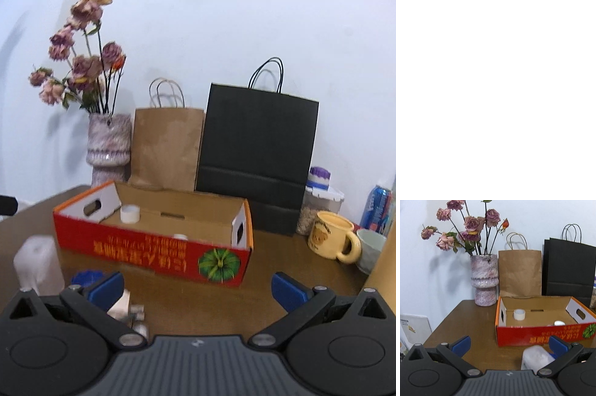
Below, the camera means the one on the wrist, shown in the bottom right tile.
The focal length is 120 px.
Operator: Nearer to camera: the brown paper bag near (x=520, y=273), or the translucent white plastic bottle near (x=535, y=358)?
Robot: the translucent white plastic bottle
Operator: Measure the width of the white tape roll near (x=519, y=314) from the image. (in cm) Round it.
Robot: 4 cm
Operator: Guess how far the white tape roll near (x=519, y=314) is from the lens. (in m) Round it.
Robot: 0.45 m
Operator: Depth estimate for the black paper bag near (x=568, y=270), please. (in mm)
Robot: 492 mm
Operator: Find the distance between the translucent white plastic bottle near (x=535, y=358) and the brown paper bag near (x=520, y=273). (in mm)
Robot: 436 mm
